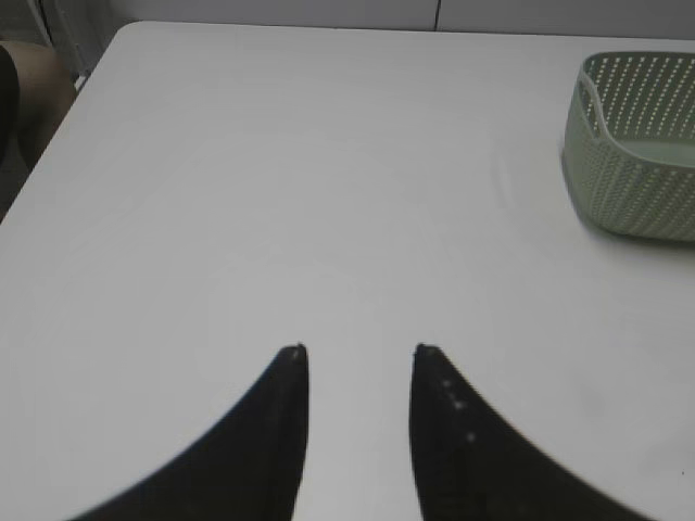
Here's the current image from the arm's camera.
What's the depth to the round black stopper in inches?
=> round black stopper not visible
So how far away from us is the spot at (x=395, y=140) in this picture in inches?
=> 21.3 in
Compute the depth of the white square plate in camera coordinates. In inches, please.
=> not in view
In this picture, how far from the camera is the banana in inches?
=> not found
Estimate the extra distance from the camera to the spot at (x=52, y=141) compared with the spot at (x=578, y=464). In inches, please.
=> 7.3 in
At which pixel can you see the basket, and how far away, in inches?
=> (x=636, y=162), 15.6 in
